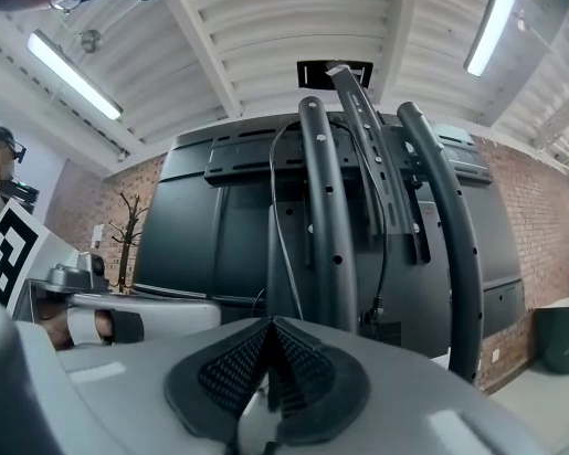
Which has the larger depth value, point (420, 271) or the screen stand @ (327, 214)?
point (420, 271)
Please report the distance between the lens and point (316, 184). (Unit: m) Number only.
0.225
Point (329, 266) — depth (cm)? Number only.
18.4
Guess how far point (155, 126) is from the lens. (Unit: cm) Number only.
153.7
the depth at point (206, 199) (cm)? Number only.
38.6
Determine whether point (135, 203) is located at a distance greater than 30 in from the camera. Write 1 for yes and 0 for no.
1
